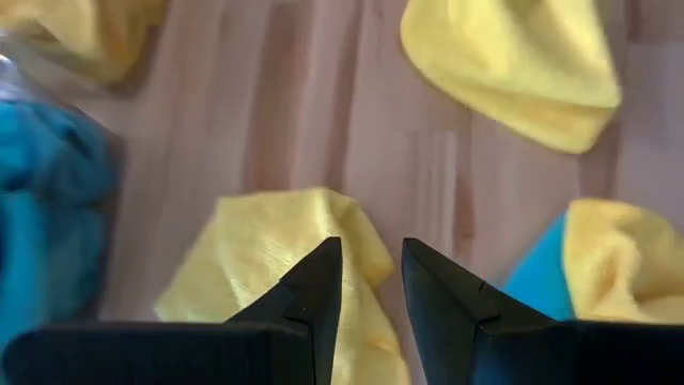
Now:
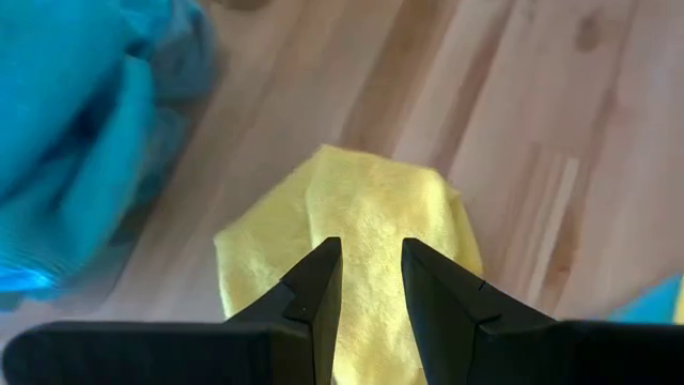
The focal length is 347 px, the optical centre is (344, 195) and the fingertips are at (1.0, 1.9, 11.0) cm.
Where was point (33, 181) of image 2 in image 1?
out of view
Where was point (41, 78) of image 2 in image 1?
out of view
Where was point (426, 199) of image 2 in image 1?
[316, 220]
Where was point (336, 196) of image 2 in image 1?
[240, 241]
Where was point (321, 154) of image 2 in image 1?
[220, 210]
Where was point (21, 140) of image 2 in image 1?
out of view
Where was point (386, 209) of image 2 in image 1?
[284, 239]
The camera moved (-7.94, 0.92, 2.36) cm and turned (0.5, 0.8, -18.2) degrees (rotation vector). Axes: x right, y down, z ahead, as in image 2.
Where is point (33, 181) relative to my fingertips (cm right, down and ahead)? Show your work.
Match in image 1: out of view, so can't triangulate
Depth ≈ 14.7 cm
Right of the camera ≈ -13.4 cm
Down from the camera ≈ -0.6 cm
From the fingertips = (right, down, depth) - fingertips = (-13.4, -0.6, 14.7) - (1.0, 1.9, 11.0) = (-14.4, -2.5, 3.7) cm
Between the fingers? no
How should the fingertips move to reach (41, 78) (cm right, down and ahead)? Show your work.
Match in image 1: out of view, so can't triangulate
Depth ≈ 14.2 cm
Right of the camera ≈ -12.6 cm
Down from the camera ≈ -4.9 cm
From the fingertips = (right, down, depth) - fingertips = (-12.6, -4.9, 14.2) - (1.0, 1.9, 11.0) = (-13.6, -6.8, 3.2) cm
Between the fingers? no
